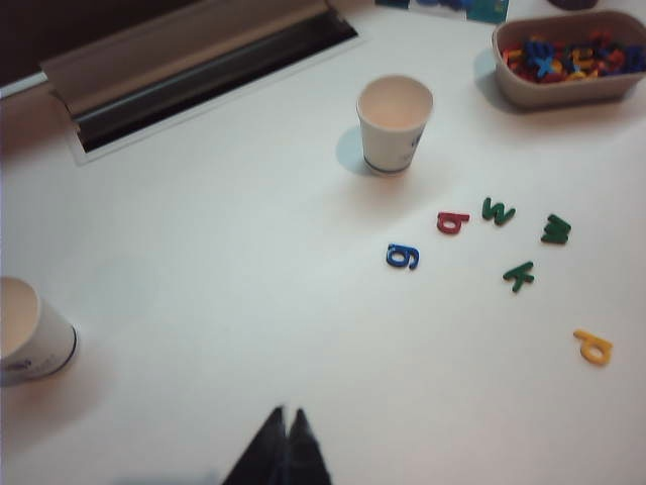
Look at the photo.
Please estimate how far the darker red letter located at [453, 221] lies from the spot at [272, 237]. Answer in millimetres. About 188 mm
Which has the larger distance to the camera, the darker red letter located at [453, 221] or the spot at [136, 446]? The darker red letter located at [453, 221]
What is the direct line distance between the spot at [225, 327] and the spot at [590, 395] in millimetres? About 326 mm
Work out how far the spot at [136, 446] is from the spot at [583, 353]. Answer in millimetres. About 391 mm
